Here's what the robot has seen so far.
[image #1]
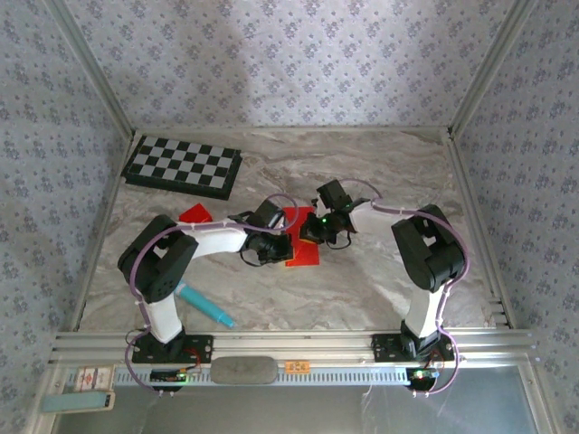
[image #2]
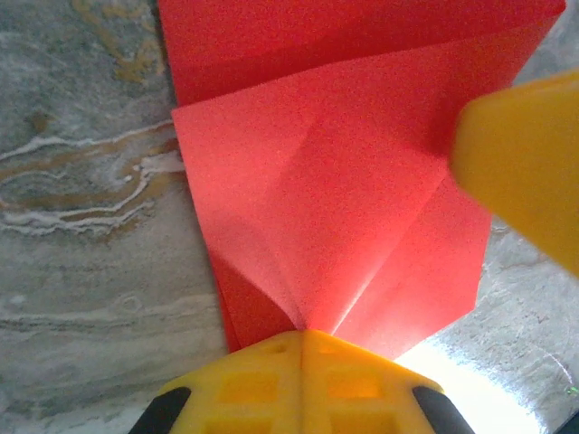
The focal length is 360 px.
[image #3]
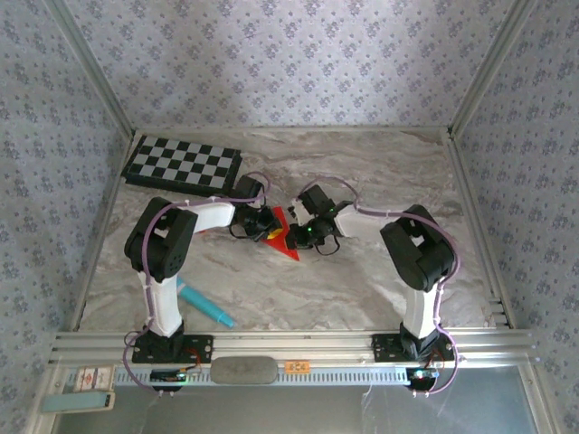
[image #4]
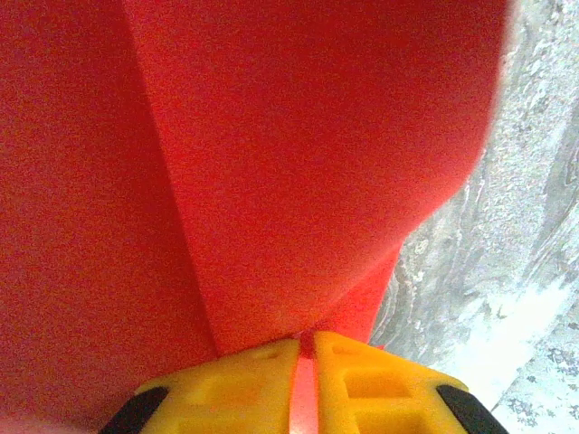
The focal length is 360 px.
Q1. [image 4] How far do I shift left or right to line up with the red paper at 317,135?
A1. 3 millimeters to the right

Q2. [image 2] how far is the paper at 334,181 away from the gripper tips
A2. 46 millimeters

